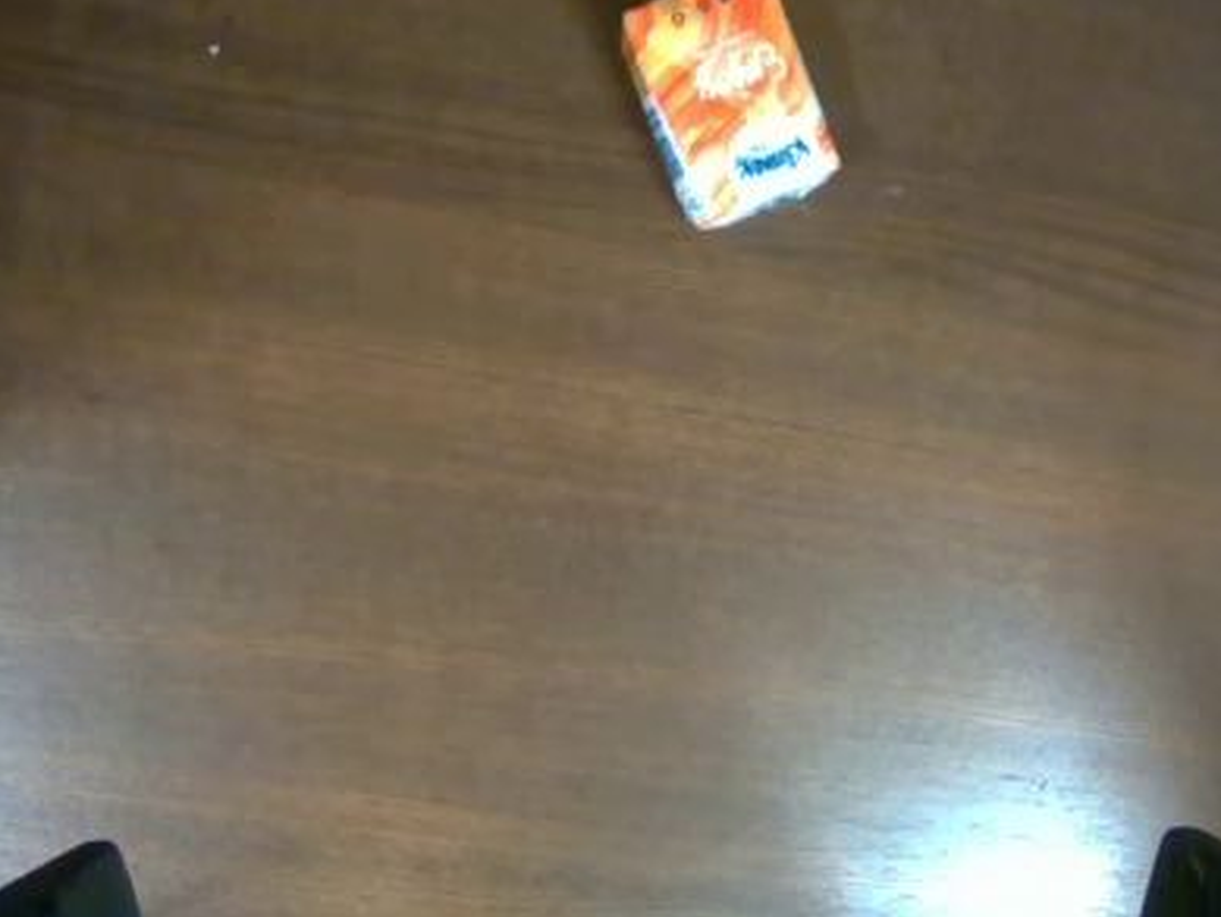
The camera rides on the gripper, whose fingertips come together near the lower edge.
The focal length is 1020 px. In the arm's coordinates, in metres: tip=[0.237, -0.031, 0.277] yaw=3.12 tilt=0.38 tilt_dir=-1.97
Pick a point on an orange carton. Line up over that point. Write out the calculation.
Orange carton: pixel (714, 54)
Spot straight below the gripper: (532, 544)
Error right in the image ≈ 0.060 m
Error up in the image ≈ 0.167 m
Image right, in the arm's axes = (cos(yaw), sin(yaw)) = (cos(3.12), sin(3.12)) = (-1.000, 0.022)
Image up, in the arm's axes = (-sin(yaw), cos(yaw)) = (-0.022, -1.000)
Move = error right · image right + error up · image up = 0.060 · (-1.000, 0.022) + 0.167 · (-0.022, -1.000) = (-0.064, -0.166) m
Goal = tip + move = (0.237, -0.031) + (-0.064, -0.166) = (0.173, -0.197) m
Distance to move = √((-0.064)² + (-0.166)²) = 0.178 m
Lined up to begin with (within 0.02 m)? 0.178 ≥ 0.02, so no
